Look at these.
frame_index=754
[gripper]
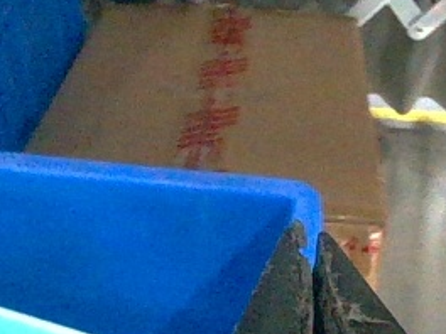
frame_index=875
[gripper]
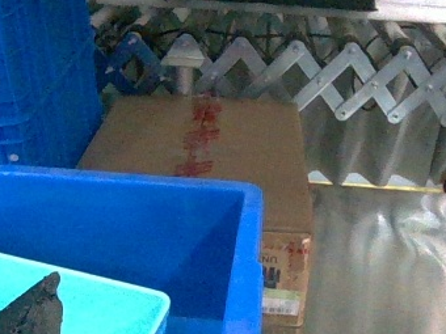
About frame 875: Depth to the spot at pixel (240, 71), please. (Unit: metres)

1.132 m

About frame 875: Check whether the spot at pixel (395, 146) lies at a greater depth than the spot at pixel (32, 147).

Yes

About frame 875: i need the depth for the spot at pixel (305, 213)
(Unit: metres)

0.776 m

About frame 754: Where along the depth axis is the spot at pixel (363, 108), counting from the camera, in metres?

0.799 m

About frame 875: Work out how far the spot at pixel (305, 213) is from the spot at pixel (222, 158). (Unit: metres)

0.188 m

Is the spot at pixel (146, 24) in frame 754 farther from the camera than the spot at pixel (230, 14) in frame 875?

No

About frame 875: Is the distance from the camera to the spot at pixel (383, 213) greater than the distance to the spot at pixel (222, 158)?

Yes

